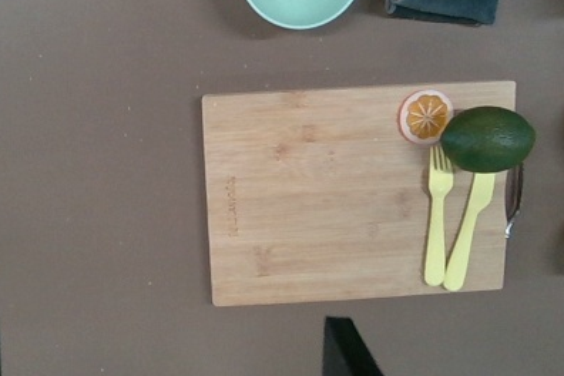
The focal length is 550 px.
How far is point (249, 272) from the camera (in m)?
0.611
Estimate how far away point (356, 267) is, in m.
0.611
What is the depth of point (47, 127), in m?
0.591
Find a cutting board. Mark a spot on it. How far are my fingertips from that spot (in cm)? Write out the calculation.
Where the fingertips would meet: pixel (166, 329), depth ≈ 16.4 cm
Cutting board: pixel (318, 201), depth ≈ 59.5 cm
Forward = object depth - fingertip depth = 59.5 - 16.4 = 43.1 cm
Right of the fingertips ≈ 13.5 cm
Down from the fingertips ≈ 1.8 cm
Total distance = √(forward² + right² + down²) = √(43.1² + 13.5² + 1.8²) = 45.2 cm
